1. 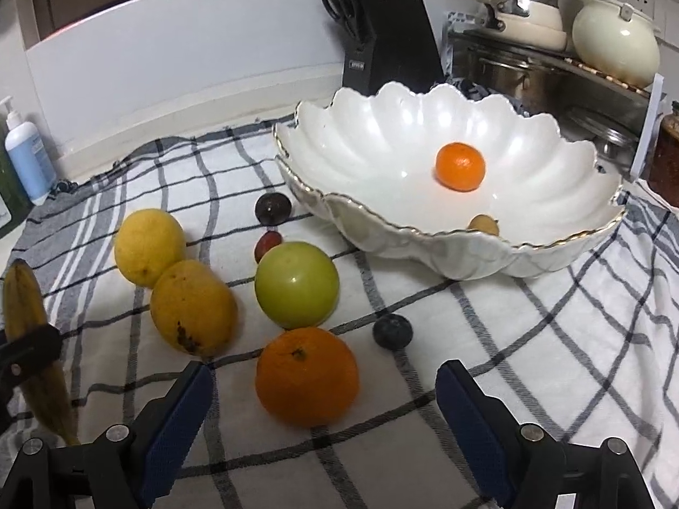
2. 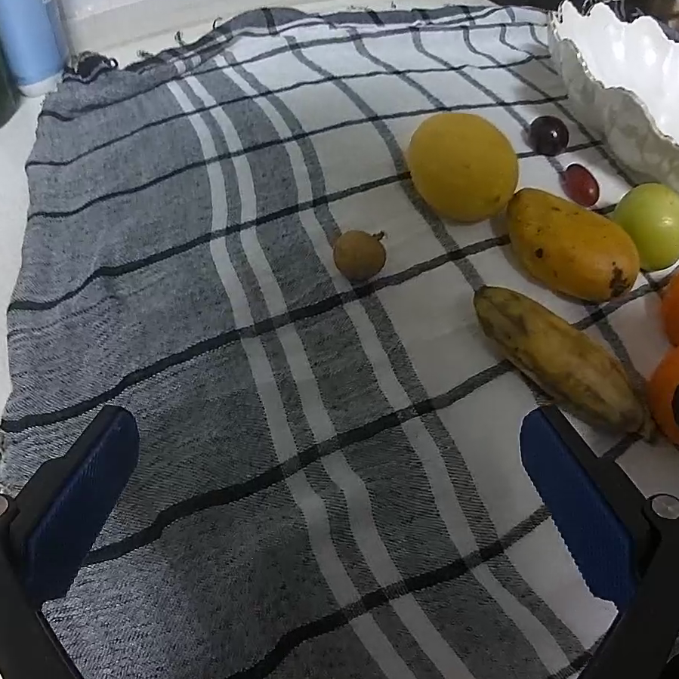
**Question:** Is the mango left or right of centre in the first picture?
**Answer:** left

